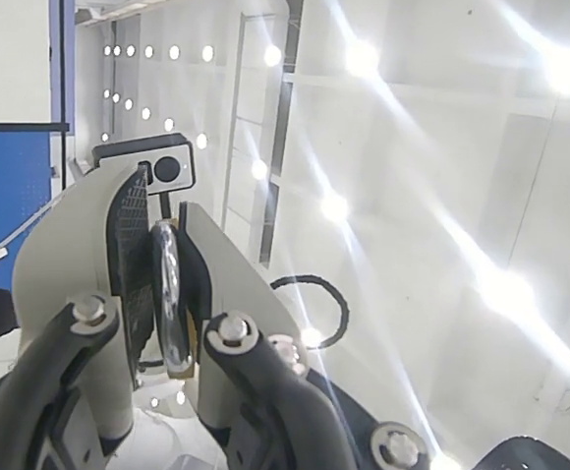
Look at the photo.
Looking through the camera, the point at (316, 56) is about 5.18 m away.
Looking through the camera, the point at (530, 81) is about 4.34 m away.
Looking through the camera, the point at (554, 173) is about 4.52 m away.
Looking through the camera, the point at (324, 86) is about 5.18 m away.
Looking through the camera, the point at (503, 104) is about 4.44 m away.
